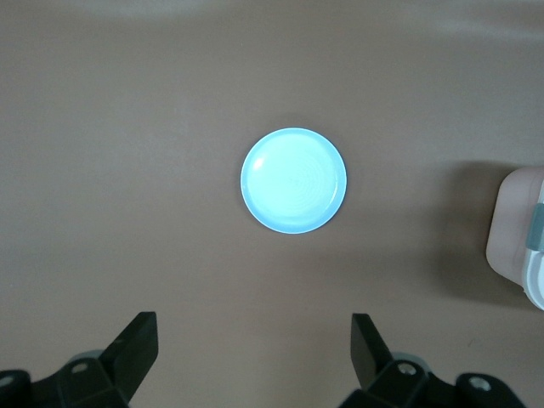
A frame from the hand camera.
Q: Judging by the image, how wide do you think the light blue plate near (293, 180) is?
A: Something like 0.186 m.
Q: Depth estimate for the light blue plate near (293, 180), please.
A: 0.592 m.
